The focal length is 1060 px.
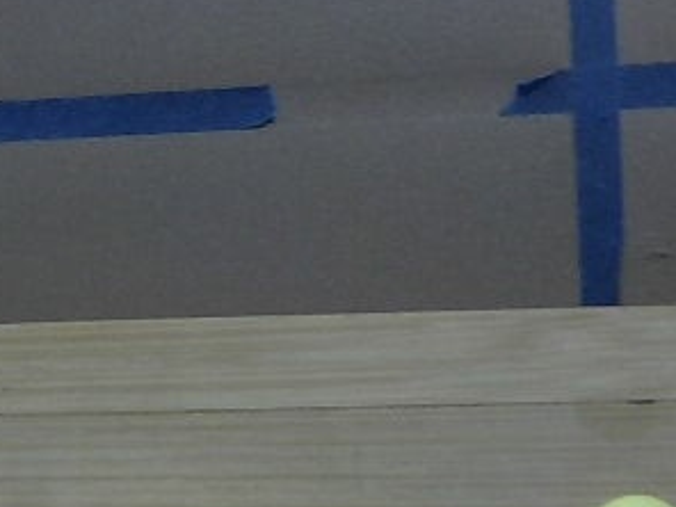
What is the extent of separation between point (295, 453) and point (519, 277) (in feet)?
0.21

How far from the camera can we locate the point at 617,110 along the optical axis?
0.790 ft

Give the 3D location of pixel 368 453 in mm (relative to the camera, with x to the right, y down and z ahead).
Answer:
(6, 42, 222)

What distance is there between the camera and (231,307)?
0.24 m

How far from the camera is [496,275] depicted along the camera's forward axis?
23.9 cm

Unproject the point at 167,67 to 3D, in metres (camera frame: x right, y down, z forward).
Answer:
(-0.040, -0.044, 0.246)

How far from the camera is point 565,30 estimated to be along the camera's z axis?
9.54 inches

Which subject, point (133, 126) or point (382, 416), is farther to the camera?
point (133, 126)

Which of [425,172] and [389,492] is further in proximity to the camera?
[425,172]

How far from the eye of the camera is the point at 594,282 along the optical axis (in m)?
0.24

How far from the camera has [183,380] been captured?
0.23m

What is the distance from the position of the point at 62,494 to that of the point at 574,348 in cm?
11.3

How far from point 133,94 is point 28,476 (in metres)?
0.09

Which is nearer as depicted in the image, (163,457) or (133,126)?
(163,457)

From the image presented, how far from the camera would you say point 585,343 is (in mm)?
222

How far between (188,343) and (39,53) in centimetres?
8.1

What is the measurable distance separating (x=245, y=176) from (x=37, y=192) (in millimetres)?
50

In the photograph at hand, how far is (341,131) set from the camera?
0.798 ft

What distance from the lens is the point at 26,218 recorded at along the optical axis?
9.66 inches

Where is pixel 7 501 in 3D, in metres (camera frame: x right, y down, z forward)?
(-0.072, 0.054, 0.225)

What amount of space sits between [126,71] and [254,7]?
0.110 ft
